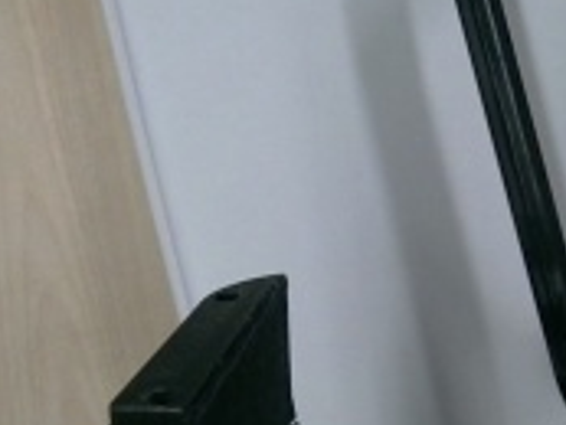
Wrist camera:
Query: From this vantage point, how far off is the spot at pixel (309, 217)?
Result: 16.6 cm
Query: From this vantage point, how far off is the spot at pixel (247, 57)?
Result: 17.5 cm
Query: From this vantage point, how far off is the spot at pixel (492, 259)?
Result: 15.7 cm
